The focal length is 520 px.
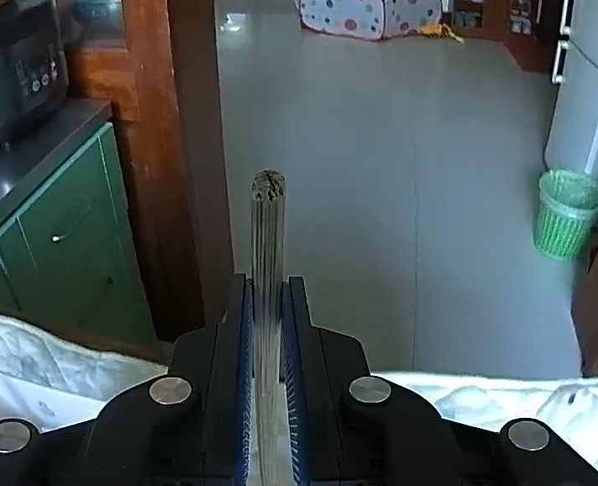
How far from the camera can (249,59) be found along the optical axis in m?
3.261

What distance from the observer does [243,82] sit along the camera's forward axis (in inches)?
115.97

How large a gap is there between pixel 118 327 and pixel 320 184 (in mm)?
1208

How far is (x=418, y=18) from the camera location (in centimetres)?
366.1

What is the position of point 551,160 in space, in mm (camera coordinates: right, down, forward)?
(1114, -325, 2064)

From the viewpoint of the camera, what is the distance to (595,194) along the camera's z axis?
1.620m

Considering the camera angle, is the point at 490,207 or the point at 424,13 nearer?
the point at 490,207

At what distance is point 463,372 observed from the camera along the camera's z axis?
1.392 meters

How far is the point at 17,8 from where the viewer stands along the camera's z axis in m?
0.704

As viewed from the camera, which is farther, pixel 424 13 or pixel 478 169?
pixel 424 13

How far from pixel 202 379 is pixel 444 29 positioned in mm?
4171

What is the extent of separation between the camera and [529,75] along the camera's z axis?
3.144 m

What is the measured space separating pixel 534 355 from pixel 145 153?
3.984 feet

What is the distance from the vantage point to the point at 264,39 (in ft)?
11.737

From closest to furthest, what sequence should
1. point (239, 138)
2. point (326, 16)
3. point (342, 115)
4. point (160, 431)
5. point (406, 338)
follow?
point (160, 431), point (406, 338), point (239, 138), point (342, 115), point (326, 16)

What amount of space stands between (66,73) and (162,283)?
0.593 m

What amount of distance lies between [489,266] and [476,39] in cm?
267.9

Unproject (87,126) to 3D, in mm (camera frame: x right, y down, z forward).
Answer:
(-386, -206, 873)

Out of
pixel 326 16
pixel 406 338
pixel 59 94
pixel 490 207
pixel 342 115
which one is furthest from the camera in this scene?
pixel 326 16

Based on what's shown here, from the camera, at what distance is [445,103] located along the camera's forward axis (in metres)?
2.758

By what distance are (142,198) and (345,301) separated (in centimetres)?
76.0

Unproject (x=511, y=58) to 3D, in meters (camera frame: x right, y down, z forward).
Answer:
(1.591, -1.292, 3.398)

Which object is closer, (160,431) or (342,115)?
(160,431)
